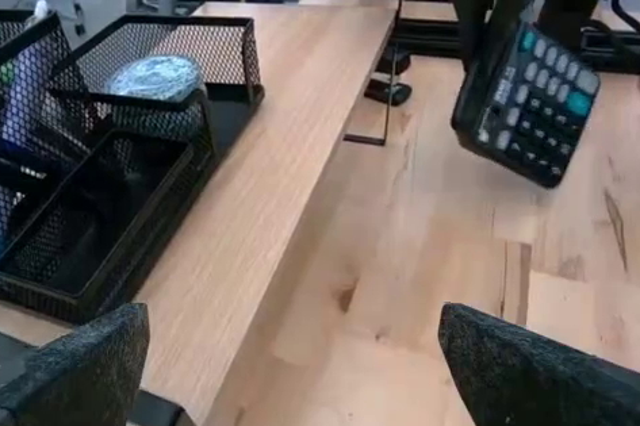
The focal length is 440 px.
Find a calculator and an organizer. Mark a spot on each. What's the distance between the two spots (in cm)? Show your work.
Calculator: pixel (531, 87), depth ~ 35.1 cm
Organizer: pixel (31, 175), depth ~ 21.3 cm
Gap in the image plane ~ 34.4 cm
Depth gap = 35.1 - 21.3 = 13.8 cm
Total distance = sqrt(gap in the image plane**2 + depth gap**2) = sqrt(34.4**2 + 13.8**2) = 37.1 cm
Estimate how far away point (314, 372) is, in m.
0.331
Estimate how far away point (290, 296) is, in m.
0.379
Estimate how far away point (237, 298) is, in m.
0.206
